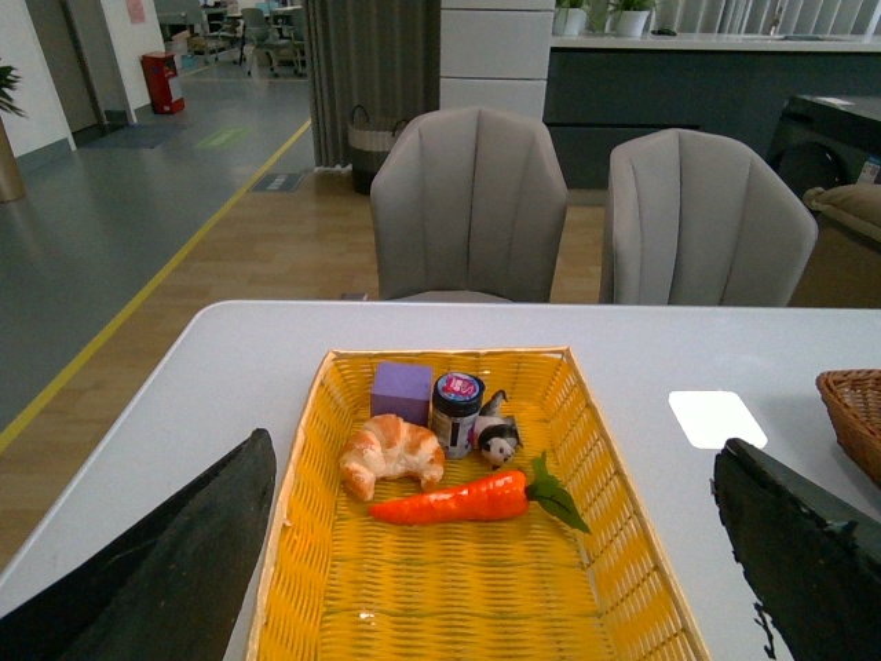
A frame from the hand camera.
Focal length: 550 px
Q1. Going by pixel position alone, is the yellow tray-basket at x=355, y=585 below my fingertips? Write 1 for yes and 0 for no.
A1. 1.

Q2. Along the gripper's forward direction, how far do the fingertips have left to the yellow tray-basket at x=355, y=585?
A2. 0.197 m.

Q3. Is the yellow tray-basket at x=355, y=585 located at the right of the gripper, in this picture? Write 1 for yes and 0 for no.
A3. 0

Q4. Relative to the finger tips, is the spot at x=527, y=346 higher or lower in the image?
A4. Higher.

